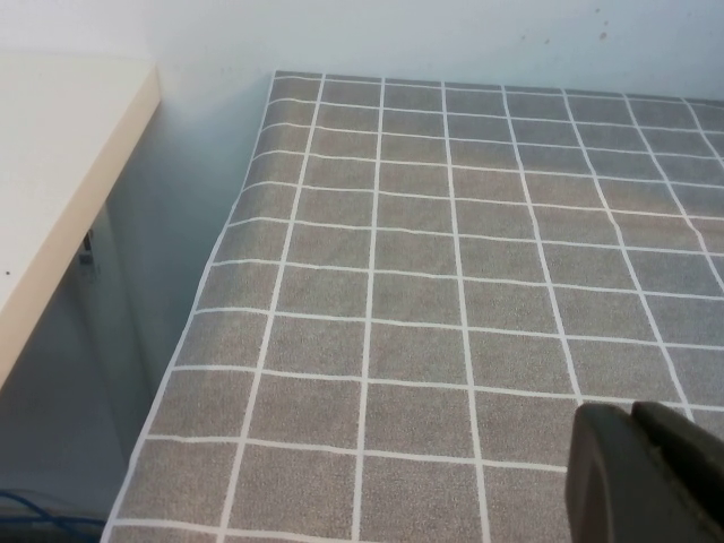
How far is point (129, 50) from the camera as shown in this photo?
0.57 metres

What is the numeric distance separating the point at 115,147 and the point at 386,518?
0.34 meters

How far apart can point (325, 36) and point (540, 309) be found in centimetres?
31.0

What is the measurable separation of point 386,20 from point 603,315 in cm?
30.9

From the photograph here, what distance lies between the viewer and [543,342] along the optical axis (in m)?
0.36

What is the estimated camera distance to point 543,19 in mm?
555

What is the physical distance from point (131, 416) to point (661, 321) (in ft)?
1.92

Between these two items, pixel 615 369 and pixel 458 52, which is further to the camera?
pixel 458 52

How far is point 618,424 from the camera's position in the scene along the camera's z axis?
0.10m

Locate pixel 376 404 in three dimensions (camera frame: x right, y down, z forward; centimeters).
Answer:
(0.9, 5.9, 32.3)

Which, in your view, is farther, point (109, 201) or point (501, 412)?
point (109, 201)

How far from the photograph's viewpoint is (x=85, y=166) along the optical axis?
0.45 meters

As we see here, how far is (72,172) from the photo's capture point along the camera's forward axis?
0.45 m

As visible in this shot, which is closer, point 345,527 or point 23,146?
point 345,527

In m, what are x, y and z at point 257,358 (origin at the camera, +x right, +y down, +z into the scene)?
(-0.050, 0.039, 0.340)

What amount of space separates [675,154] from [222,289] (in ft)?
1.18

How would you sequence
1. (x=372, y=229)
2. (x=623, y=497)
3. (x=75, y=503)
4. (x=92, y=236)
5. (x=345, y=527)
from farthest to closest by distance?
(x=75, y=503) > (x=92, y=236) > (x=372, y=229) > (x=345, y=527) > (x=623, y=497)

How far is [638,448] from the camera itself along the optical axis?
0.09 m

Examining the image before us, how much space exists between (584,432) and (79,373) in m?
0.69

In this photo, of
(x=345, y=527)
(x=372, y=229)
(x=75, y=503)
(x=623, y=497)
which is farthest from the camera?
(x=75, y=503)

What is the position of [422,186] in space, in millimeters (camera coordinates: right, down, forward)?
(45, -65, 471)

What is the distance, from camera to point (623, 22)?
55.6 cm

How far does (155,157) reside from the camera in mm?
634
